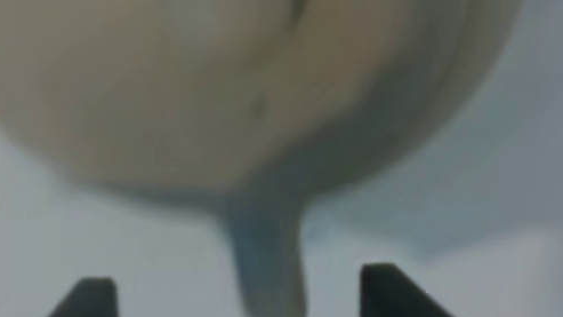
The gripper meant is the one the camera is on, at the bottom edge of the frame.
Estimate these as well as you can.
(1) In a straight line, how far is the teapot seen at <185, 14> from the fingertips? Use m. Tell me briefly.
Solution: Looks like 0.062 m.
